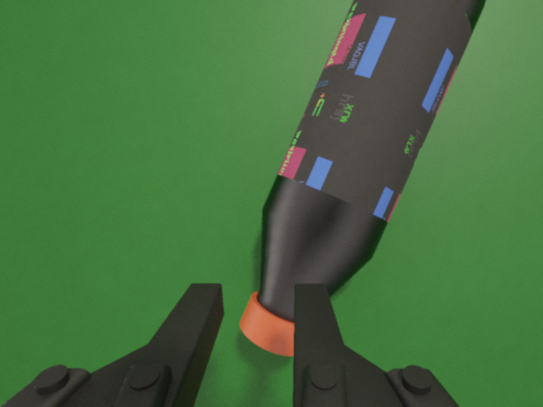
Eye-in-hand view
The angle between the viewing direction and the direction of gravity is 9°.
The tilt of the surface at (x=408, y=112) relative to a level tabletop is 29°.
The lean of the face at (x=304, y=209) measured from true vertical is 73°.
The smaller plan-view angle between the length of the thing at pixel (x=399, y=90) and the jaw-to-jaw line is 66°.
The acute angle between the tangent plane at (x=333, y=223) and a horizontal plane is 9°.
